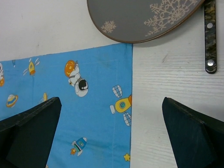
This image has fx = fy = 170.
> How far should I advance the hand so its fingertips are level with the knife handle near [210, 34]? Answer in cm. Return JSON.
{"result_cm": 9.1}
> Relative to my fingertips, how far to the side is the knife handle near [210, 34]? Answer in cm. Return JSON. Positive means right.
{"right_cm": 12.0}
